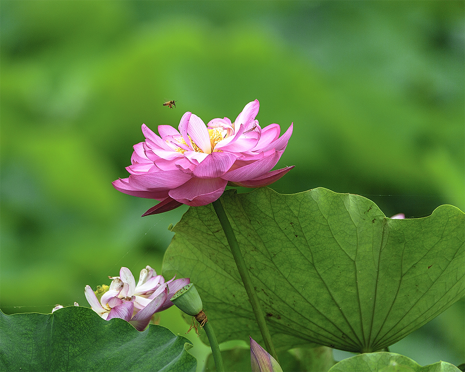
Q: Between the spot at [264, 286] and the green lotus seed pod, which is nearer the lens?
A: The green lotus seed pod
Q: Measure how far the green lotus seed pod located at [188, 300] and the pink lotus flower located at [205, 159] are from each other.
A: Roughly 152 mm
Q: Tell me if the spot at [210, 219] is farther away than the pink lotus flower located at [205, 159].
A: Yep
Q: Tell me how far into the scene the lotus stem located at [245, 277] sits, measured from the camera.
A: Roughly 746 mm
Q: Is the spot at [258, 235] nearer than 1700 mm to the camera or not?
A: Yep
